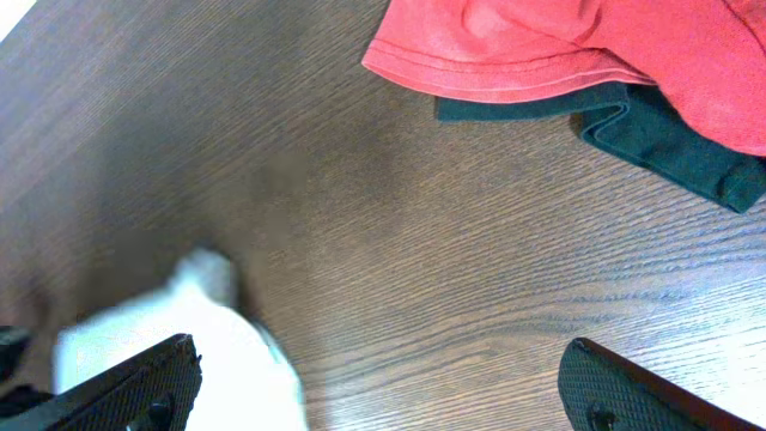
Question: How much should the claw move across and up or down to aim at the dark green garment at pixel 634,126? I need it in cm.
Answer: 12.3 centimeters to the right, then 3.2 centimeters up

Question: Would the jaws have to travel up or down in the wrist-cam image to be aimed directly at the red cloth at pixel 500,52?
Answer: up

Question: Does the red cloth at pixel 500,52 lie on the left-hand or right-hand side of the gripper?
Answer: right

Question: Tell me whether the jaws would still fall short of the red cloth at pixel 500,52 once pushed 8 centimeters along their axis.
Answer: yes

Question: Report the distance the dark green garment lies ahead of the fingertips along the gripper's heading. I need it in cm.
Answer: 11.7 centimeters

